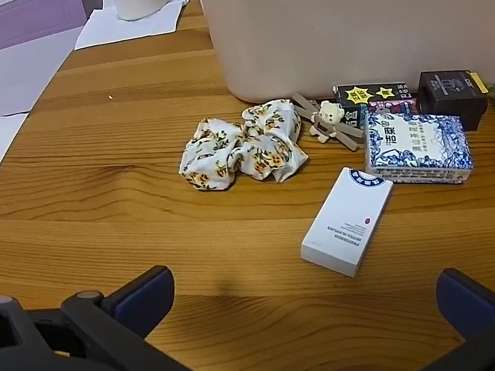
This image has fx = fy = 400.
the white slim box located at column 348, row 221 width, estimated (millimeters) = 31
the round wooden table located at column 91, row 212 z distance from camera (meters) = 0.242
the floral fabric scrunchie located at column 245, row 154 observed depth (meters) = 0.233
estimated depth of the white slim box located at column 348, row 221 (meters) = 0.212
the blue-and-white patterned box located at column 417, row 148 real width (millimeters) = 68
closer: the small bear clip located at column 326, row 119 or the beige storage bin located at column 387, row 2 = beige storage bin
